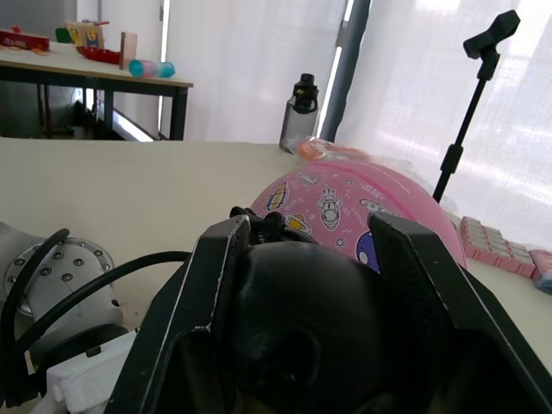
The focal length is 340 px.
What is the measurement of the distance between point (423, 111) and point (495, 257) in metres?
0.49

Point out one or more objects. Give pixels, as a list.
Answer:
- black T-handle [297,346]

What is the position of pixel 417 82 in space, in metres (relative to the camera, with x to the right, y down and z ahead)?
(0.382, -0.338, 0.900)

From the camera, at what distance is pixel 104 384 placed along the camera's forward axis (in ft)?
0.44

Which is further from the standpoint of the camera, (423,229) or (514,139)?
(514,139)

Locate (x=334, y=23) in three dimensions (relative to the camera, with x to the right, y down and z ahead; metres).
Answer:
(0.186, -0.597, 1.076)

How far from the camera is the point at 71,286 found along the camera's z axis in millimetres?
201

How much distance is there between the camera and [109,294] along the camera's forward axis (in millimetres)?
211

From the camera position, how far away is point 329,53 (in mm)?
1103

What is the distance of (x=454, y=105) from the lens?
830 mm

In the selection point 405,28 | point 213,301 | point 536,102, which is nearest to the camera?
point 213,301

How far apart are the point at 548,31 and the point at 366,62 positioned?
45.2 centimetres

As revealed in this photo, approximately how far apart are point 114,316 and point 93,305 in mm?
14

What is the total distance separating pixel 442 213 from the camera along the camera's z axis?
0.730 ft

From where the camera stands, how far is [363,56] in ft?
3.36

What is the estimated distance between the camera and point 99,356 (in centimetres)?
14.1

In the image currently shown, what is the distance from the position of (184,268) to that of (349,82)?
1.12m

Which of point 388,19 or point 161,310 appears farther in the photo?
point 388,19
